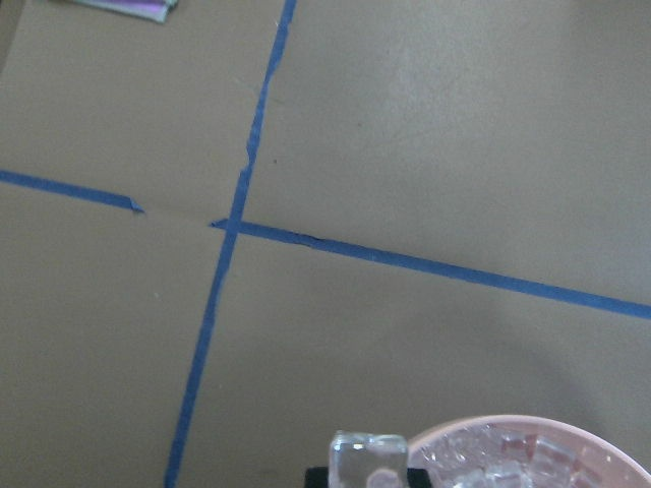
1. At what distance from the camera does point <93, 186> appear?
Along the camera's viewing axis, point <93, 186> is 38.2 cm out.
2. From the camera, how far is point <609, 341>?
Point <609, 341> has a depth from the camera of 35.3 cm.
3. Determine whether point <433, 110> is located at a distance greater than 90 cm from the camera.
No
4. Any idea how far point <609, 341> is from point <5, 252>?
The actual distance between point <609, 341> and point <5, 252> is close to 47.6 cm.
